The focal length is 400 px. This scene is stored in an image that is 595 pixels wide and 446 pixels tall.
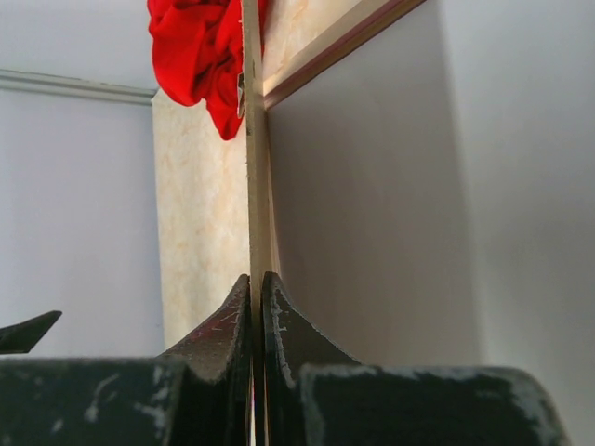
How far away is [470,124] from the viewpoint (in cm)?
24.2

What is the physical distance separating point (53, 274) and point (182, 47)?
566 millimetres

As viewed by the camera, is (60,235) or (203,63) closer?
(203,63)

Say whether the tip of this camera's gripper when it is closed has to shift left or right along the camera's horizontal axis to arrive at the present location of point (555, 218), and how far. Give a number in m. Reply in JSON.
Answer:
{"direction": "right", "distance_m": 0.141}

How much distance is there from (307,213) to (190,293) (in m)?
0.373

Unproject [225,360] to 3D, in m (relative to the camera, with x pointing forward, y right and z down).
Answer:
(0.070, -0.013, 0.025)

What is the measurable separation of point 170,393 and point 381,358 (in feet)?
0.973

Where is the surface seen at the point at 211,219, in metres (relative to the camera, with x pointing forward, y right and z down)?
(0.587, -0.127, -0.005)

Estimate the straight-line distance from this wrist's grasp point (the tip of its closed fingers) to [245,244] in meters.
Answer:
0.350

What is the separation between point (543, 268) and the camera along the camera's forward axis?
0.692ft

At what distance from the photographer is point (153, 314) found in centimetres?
86.6

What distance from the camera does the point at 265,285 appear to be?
0.126 meters

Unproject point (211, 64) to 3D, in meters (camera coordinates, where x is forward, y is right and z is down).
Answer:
(0.447, -0.097, -0.178)

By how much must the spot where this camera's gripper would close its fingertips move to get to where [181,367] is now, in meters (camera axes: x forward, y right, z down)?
(-0.113, 0.003, -0.009)

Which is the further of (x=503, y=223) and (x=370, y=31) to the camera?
(x=370, y=31)

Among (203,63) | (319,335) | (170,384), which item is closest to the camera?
(170,384)

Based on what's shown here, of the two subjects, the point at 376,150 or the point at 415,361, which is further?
the point at 376,150

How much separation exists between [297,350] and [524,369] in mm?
192

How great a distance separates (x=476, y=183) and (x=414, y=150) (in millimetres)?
51

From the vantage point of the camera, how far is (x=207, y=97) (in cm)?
46.1

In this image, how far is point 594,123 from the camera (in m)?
0.191

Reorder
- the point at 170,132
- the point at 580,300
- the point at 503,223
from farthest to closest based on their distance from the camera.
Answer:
the point at 170,132, the point at 503,223, the point at 580,300

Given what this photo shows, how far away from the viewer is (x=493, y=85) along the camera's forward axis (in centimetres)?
23.0

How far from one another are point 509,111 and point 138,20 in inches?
23.70

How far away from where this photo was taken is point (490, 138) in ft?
0.763

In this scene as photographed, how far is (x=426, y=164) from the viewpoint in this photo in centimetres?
27.0

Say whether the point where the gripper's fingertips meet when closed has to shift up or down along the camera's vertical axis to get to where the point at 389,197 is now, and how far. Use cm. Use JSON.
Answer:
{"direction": "up", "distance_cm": 4.0}
